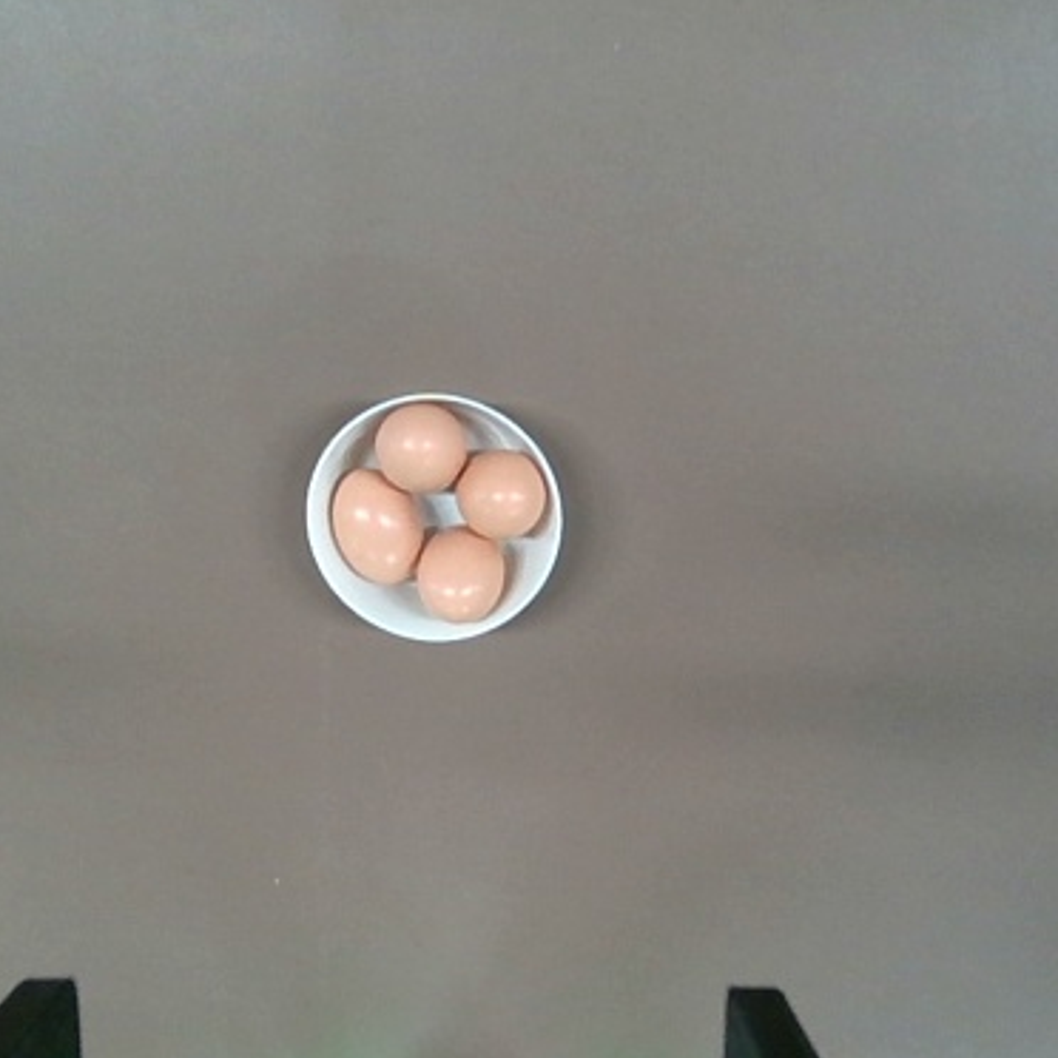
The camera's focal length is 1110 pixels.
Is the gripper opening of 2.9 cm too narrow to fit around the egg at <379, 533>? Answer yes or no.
Yes
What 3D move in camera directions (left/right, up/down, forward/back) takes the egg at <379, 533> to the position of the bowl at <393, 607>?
0.5 cm right, then 3.5 cm down, then 1.7 cm forward
